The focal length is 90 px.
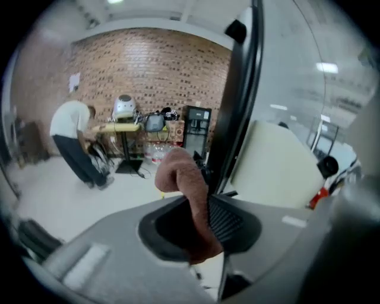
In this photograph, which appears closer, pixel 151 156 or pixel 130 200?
pixel 130 200

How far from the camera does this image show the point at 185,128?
4.069 feet

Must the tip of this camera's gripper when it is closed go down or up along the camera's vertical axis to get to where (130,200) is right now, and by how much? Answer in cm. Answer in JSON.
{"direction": "down", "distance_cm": 50.0}

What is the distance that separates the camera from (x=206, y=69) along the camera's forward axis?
124.7cm

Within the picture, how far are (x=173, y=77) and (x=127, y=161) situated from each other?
1.56 m

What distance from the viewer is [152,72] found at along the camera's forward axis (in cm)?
105.8

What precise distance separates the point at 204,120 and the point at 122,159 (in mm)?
1647

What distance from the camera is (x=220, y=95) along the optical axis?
5.006 feet

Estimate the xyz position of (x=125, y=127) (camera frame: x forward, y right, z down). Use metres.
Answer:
(0.847, -0.772, -0.276)

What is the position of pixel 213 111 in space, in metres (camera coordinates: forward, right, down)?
(1.628, 0.373, -0.785)

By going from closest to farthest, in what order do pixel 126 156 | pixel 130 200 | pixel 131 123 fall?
pixel 130 200 → pixel 131 123 → pixel 126 156

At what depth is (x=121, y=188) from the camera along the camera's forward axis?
918mm

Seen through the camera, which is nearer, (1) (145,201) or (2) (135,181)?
(1) (145,201)

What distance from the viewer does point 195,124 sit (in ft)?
4.07

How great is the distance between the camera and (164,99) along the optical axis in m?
1.31

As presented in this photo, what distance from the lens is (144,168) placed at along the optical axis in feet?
4.46

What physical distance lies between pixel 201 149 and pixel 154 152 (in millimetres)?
717

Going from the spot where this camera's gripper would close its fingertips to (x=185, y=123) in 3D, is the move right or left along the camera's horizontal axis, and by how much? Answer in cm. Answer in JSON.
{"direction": "left", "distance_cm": 13.8}

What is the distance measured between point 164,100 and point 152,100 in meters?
0.19

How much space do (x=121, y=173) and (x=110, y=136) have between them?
71.9 cm

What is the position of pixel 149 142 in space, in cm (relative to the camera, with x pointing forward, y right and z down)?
(122.5, -64.5, -14.0)

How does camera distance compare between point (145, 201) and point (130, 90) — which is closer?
point (145, 201)

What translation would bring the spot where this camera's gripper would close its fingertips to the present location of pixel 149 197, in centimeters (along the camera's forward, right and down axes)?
(80.8, -53.2, 48.1)

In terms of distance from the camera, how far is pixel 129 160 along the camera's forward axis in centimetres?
126.8

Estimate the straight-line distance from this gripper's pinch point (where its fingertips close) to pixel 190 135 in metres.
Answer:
1.22

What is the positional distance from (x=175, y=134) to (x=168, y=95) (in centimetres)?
70.7

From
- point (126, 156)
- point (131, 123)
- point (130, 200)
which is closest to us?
point (130, 200)
